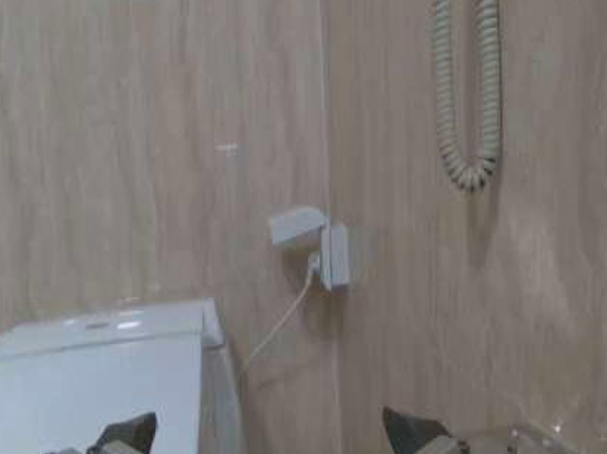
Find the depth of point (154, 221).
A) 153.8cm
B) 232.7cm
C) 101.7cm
C

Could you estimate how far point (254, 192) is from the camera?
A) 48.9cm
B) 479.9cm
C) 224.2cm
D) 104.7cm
D

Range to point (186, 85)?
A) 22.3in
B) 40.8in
B

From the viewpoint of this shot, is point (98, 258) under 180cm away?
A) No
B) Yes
B

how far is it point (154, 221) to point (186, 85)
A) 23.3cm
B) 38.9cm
A

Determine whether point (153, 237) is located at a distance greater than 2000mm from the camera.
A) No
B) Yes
A

